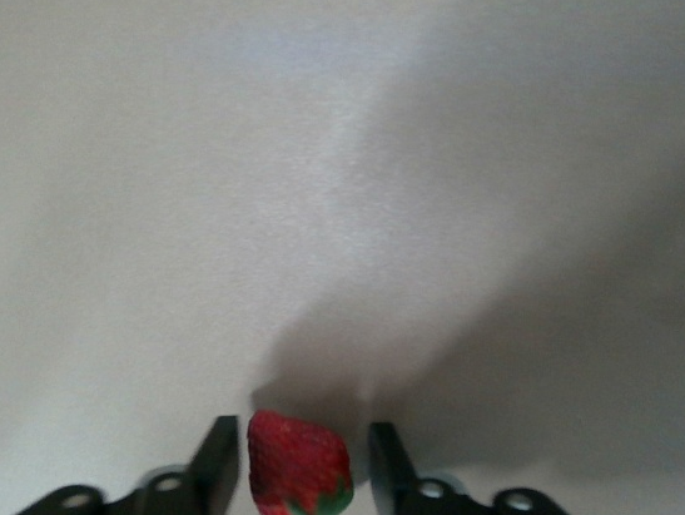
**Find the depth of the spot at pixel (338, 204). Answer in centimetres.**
It's roughly 13.9 centimetres from the lens.

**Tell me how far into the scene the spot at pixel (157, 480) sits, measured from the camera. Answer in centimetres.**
I'd estimate 11.6 centimetres.

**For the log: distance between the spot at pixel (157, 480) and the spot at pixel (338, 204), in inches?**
Looks like 3.4 inches.

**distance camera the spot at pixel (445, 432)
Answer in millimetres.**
144 millimetres from the camera.

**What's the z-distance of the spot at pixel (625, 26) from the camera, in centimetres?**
I'd estimate 11.0 centimetres.

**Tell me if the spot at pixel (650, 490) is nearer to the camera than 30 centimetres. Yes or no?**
yes

